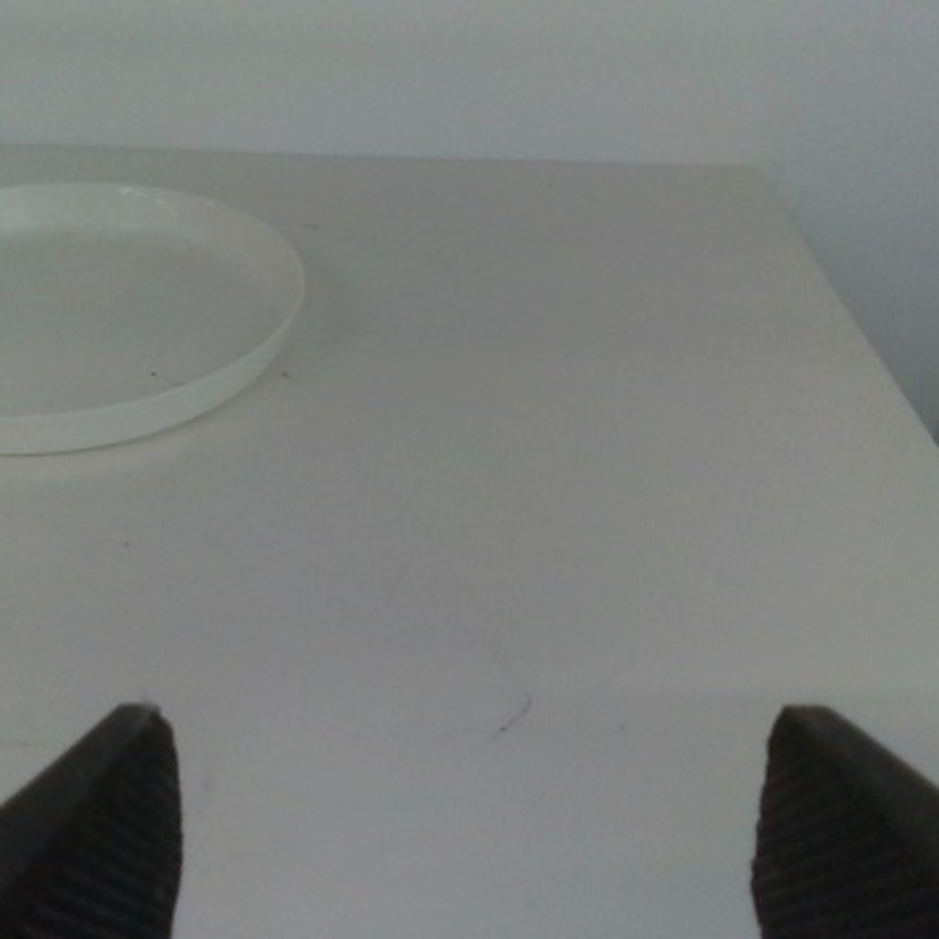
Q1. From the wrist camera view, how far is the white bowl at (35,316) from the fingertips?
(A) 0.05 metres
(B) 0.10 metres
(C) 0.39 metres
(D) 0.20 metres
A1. C

